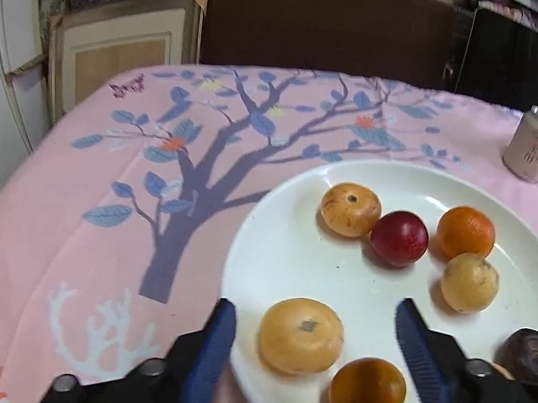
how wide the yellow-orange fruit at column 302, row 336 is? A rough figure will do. 4 cm
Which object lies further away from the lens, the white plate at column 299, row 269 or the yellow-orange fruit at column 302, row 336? the white plate
